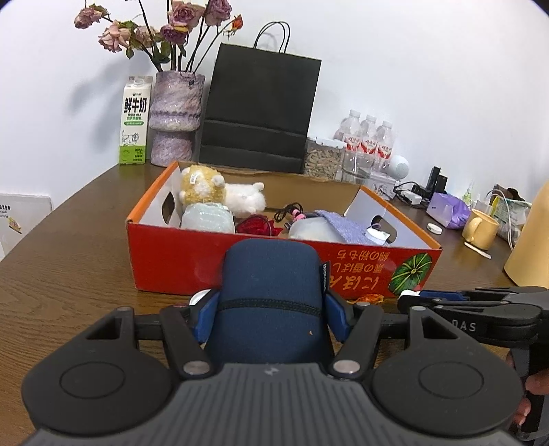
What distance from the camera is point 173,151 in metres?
0.584

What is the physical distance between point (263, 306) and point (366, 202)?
13.97 inches

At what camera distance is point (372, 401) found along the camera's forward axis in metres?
0.046

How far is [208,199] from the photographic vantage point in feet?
0.983

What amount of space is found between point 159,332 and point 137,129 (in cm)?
62.8

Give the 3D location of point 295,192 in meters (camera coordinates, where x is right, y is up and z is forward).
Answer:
(0.039, 0.064, 0.437)

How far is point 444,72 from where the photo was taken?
65.3cm

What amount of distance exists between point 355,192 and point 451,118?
70.3 centimetres

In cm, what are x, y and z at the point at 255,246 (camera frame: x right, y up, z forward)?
(-1.1, -1.0, 16.3)

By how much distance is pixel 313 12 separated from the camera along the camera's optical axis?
54.2 centimetres

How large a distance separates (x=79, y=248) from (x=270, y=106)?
51.1 centimetres

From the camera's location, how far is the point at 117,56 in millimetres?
518

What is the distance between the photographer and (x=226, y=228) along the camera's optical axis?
257mm

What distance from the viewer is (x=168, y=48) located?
467 millimetres

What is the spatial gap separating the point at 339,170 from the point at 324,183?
26.6 centimetres

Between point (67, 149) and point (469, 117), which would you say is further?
point (469, 117)

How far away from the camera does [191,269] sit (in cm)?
20.9

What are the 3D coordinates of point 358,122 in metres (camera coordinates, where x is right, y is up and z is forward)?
(0.255, 0.318, 0.686)

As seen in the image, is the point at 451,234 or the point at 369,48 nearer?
the point at 451,234

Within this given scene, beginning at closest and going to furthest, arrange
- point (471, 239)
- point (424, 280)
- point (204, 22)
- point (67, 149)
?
point (424, 280), point (204, 22), point (471, 239), point (67, 149)

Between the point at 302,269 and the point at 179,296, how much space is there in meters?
0.135

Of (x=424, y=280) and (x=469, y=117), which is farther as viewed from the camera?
(x=469, y=117)

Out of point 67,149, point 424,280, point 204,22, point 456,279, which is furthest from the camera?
point 67,149
